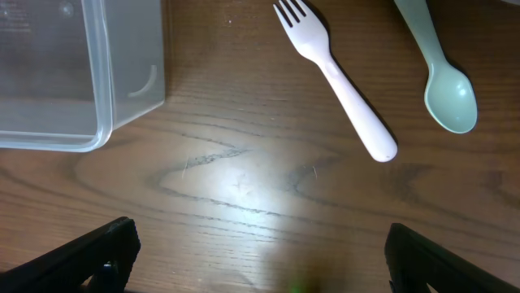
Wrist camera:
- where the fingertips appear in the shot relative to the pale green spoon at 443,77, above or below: Below
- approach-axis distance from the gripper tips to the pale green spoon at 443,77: 130 millimeters
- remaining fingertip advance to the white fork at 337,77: 144 millimeters
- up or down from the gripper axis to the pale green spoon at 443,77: Up
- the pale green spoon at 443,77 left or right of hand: Right
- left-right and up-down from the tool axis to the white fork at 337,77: 64 millimeters to the right, 33 millimeters up
